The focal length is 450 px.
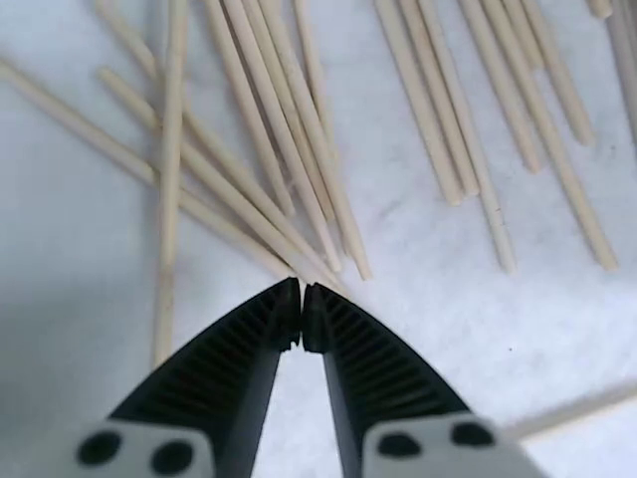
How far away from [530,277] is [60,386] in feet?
0.59

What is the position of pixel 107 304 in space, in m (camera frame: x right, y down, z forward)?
(-0.075, 0.022, 0.155)

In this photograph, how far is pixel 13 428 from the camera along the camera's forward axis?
15.0 centimetres

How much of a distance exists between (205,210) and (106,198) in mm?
33

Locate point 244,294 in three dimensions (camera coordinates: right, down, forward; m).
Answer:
(-0.030, 0.020, 0.164)

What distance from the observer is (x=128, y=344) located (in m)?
0.16

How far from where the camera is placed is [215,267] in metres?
0.16

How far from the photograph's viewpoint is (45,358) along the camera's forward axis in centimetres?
15.2

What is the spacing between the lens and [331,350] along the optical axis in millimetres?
103

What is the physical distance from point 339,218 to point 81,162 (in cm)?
9.1

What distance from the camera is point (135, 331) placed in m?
0.16

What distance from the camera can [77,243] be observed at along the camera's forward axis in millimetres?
153

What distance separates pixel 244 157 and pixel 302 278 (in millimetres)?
49

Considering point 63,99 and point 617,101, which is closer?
point 63,99

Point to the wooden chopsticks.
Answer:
[300,149]

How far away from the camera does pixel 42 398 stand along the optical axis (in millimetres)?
152

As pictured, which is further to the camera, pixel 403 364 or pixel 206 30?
pixel 206 30
